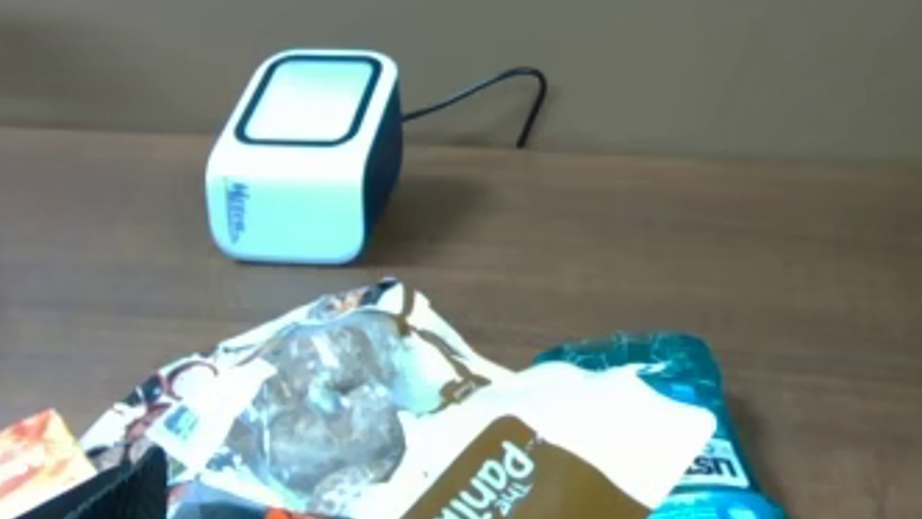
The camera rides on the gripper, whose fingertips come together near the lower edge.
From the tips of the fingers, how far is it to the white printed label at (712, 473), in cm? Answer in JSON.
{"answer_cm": 22.1}
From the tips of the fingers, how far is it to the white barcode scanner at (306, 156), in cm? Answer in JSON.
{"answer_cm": 42.2}
